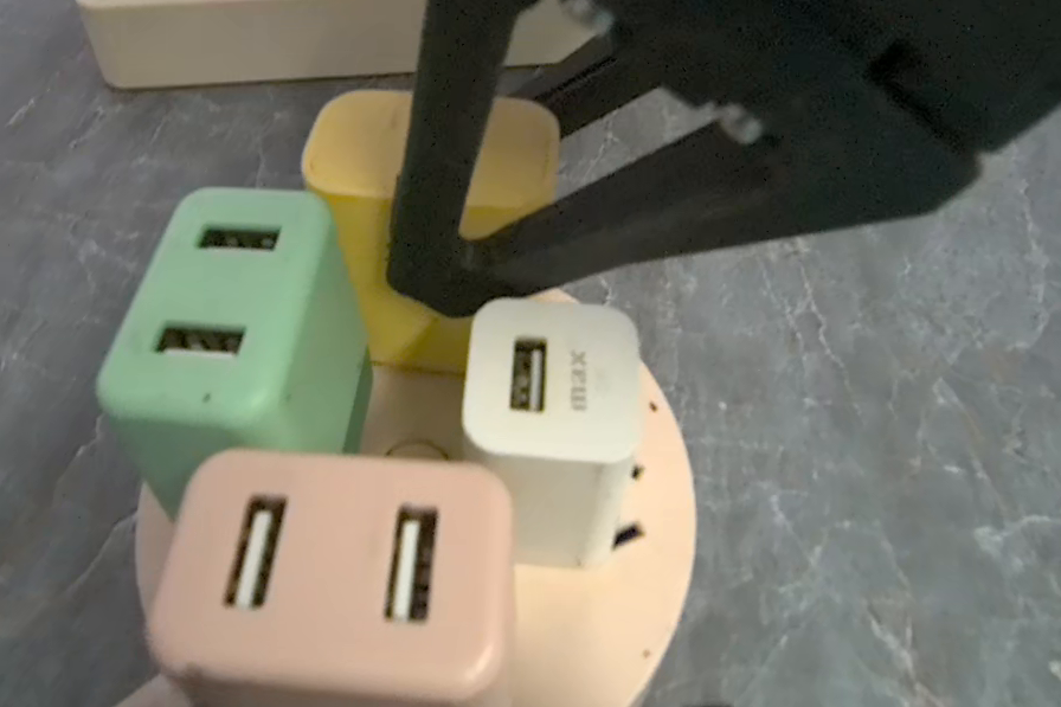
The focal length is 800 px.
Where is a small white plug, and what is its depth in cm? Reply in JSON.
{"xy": [553, 394], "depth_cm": 10.8}
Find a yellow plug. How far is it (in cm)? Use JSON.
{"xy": [355, 143], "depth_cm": 12.6}
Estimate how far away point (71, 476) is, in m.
0.180
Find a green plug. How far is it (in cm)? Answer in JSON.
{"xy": [237, 355], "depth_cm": 10.0}
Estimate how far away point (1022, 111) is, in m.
0.069
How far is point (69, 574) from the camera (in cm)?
16.7
